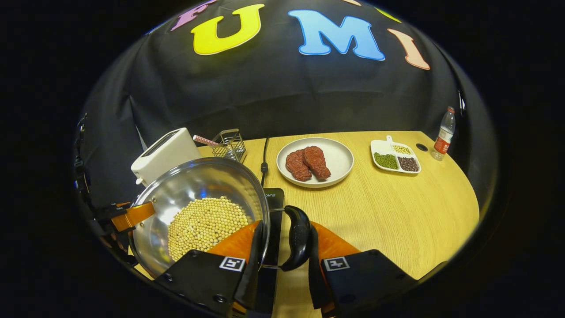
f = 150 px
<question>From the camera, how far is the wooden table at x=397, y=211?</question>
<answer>21.6 centimetres</answer>
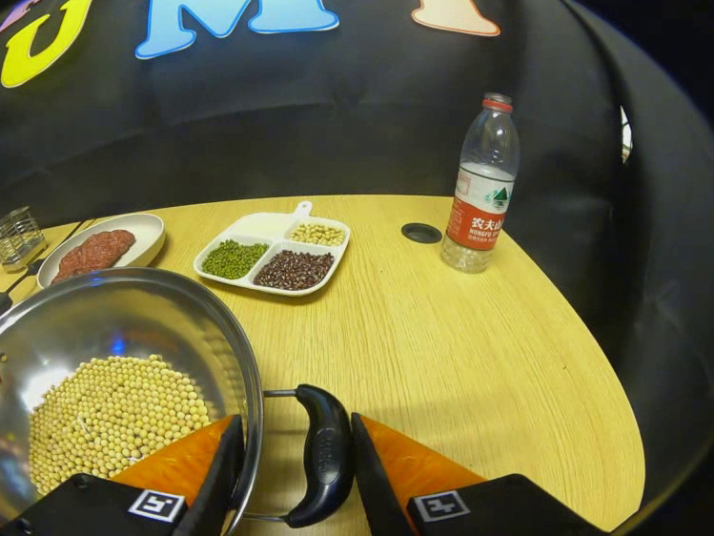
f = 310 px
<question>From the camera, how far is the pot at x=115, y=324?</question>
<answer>18.9 centimetres</answer>
